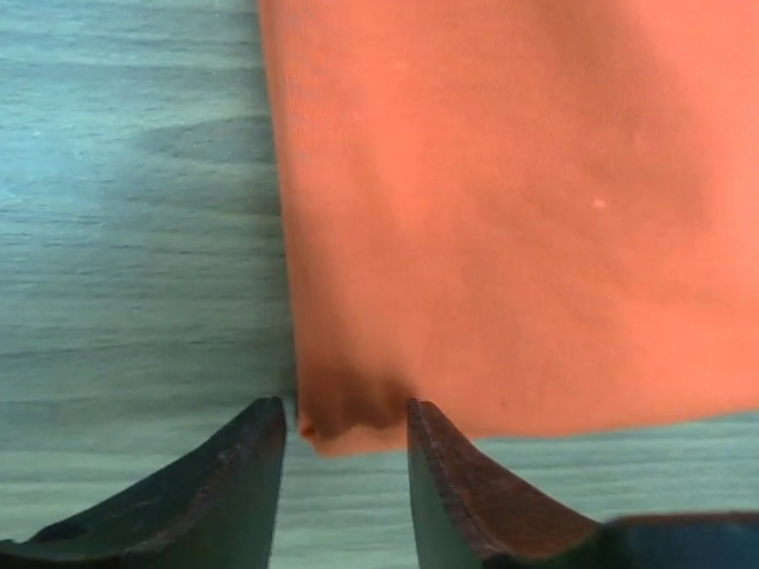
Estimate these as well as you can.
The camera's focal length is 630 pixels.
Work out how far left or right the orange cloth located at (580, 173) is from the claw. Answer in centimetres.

right 5.3 centimetres

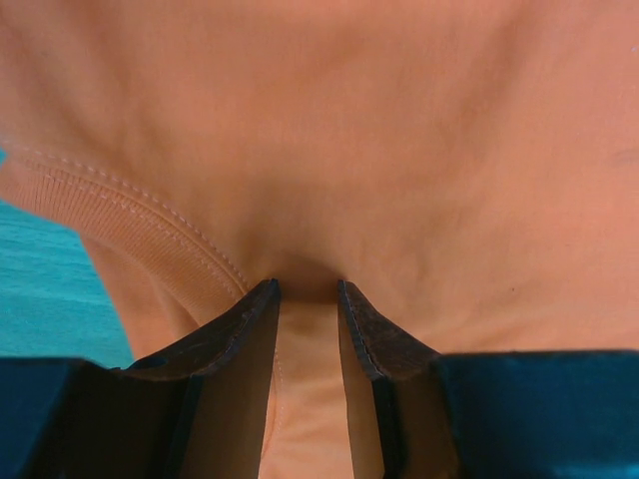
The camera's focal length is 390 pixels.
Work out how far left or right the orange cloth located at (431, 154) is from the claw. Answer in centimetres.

right 4.2 centimetres

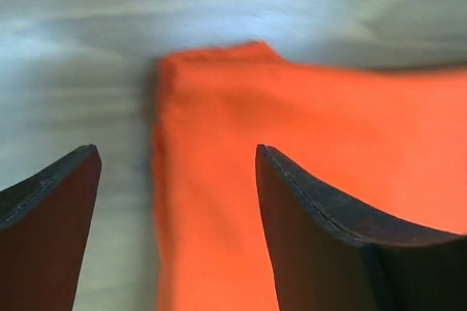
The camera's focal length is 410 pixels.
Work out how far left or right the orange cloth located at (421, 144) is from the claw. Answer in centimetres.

right 14.2 centimetres

